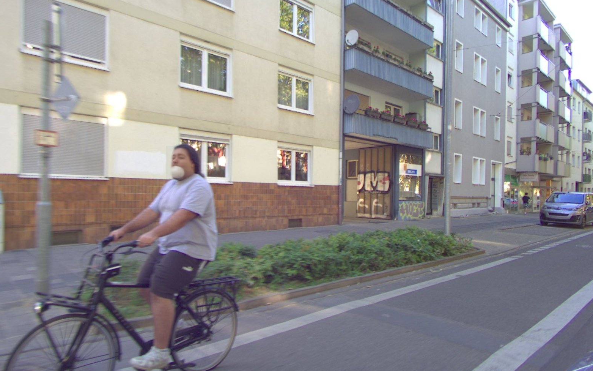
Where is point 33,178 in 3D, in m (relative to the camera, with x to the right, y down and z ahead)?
(-6.11, -0.16, 8.32)

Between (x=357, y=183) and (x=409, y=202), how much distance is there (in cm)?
289

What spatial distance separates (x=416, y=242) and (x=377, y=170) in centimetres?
1151

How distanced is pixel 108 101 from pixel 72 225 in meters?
3.22

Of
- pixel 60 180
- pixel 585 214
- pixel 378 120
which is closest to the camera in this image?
pixel 60 180

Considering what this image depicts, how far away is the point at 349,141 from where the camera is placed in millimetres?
19592

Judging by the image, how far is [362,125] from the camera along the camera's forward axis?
54.7 ft

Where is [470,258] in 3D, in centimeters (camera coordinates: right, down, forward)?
(449, 181, 1013)

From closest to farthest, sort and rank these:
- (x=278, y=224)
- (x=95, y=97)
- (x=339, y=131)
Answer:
(x=95, y=97)
(x=278, y=224)
(x=339, y=131)

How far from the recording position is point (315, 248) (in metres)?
7.81

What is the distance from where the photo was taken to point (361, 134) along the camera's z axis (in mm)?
17395

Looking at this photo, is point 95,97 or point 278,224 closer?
point 95,97

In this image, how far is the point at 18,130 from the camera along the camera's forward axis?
814 cm

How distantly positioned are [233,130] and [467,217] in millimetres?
15378

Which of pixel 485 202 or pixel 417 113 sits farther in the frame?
pixel 485 202

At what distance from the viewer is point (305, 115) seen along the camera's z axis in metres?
14.9

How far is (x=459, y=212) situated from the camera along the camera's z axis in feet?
81.1

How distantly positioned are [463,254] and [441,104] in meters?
15.1

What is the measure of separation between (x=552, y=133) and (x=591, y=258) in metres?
30.3

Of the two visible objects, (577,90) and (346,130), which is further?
(577,90)

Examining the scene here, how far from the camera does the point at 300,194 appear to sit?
48.1 ft

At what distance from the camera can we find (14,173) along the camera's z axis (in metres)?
8.05

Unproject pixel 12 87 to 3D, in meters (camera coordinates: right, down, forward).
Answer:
(-6.33, -2.11, 7.97)
